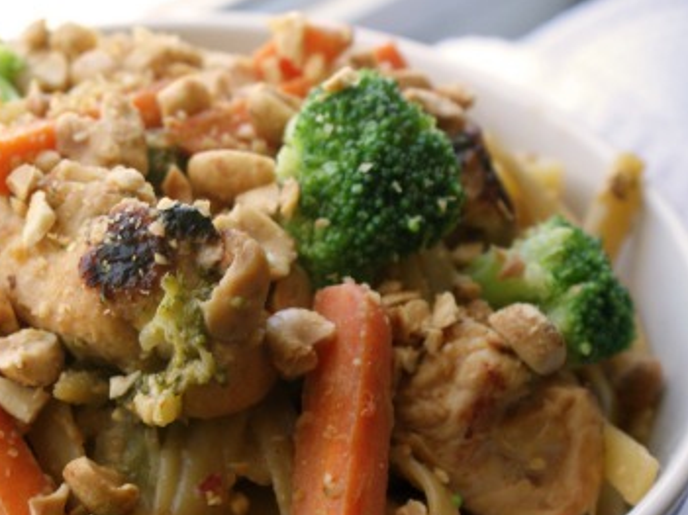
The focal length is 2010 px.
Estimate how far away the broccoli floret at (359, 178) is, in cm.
32.0
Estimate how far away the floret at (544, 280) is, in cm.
32.6
